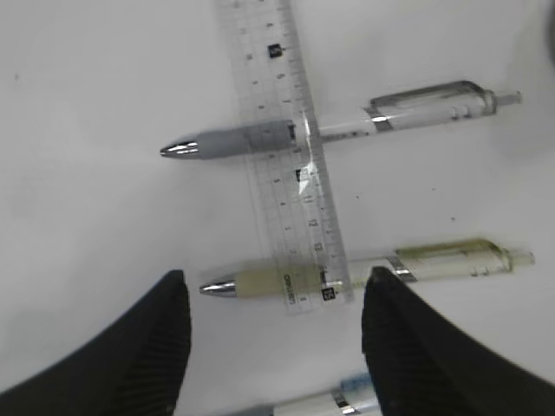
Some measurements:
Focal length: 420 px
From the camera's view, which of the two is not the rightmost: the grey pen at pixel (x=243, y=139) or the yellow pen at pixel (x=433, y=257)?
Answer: the grey pen
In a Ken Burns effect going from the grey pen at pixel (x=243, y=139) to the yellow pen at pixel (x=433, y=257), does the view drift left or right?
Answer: right
